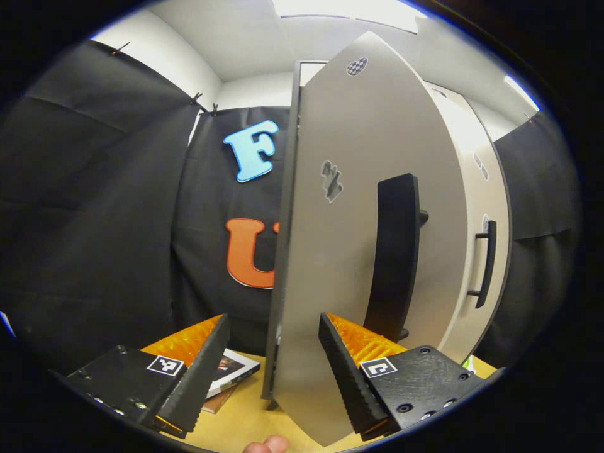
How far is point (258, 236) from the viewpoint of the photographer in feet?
2.60

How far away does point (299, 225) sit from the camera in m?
0.31

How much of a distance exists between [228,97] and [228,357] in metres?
1.71

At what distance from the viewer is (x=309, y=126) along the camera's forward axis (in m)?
0.32

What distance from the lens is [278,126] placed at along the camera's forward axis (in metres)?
0.87

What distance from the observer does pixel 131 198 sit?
1.667ft

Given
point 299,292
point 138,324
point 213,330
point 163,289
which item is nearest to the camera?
point 213,330

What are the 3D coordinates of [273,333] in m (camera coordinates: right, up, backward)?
(-0.048, -0.222, -0.312)

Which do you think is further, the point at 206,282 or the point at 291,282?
the point at 206,282

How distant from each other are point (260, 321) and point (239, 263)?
28.8 cm

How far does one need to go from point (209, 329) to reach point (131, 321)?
2.369 feet

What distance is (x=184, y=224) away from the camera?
740mm

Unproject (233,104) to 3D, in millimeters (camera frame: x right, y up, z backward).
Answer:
(-442, 946, -1056)

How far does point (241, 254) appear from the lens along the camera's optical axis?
77.1cm

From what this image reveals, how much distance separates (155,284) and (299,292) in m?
0.66

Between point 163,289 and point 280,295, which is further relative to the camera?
point 163,289

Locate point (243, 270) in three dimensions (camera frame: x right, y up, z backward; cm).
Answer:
(-23.5, -20.4, -75.8)

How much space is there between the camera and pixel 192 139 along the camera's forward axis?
799 mm

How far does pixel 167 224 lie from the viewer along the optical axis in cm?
67.4

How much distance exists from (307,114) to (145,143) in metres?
0.65

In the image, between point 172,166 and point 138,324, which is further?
point 172,166

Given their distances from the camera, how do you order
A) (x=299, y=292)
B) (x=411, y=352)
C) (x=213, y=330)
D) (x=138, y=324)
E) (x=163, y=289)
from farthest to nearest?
1. (x=163, y=289)
2. (x=138, y=324)
3. (x=299, y=292)
4. (x=213, y=330)
5. (x=411, y=352)
